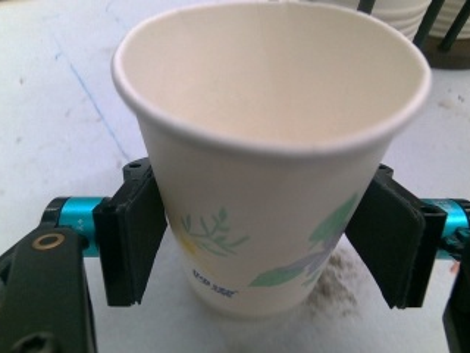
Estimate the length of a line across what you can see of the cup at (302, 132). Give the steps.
Physical span ≈ 5.8 cm
Edge pixels: (159, 186), (427, 85)
Span in the image = sqrt((427 - 159)^2 + (186 - 85)^2) = 286 px
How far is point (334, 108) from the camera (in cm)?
8.9
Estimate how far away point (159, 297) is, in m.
0.113
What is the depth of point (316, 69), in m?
0.090
